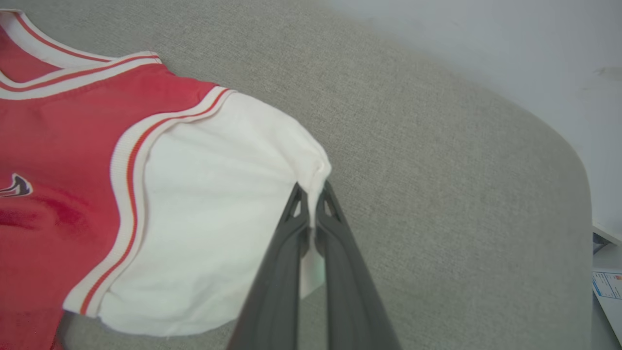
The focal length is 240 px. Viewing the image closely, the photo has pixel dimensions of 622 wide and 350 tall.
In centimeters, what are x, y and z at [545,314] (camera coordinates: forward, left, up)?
(19.5, -20.8, -12.6)

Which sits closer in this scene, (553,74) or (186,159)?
(186,159)

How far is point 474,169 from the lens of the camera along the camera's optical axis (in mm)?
226

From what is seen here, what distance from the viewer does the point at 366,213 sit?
18.9 cm

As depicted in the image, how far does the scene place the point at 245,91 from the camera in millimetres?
203

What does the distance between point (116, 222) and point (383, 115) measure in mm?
227

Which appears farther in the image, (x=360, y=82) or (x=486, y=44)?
(x=486, y=44)

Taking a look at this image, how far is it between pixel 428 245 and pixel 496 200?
9.2 cm

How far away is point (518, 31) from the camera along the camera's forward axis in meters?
0.326

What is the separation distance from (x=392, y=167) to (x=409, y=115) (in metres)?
0.062

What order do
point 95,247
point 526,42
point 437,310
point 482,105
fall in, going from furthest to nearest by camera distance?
point 526,42, point 482,105, point 437,310, point 95,247

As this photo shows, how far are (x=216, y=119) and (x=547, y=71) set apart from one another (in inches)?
19.28

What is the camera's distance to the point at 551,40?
1.037 ft

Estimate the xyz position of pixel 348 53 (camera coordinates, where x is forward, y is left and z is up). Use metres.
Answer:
(0.246, -0.040, 0.125)

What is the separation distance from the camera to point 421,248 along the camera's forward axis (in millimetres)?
189

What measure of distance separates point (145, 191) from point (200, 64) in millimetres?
118

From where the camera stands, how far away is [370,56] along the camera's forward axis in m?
0.252

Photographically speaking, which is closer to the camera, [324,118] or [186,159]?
[186,159]

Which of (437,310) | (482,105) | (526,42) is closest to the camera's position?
(437,310)

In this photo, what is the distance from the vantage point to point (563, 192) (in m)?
0.246

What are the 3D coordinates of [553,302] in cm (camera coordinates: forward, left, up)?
(20.0, -22.1, -11.8)

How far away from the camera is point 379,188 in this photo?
198 mm

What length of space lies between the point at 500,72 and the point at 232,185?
1.544ft
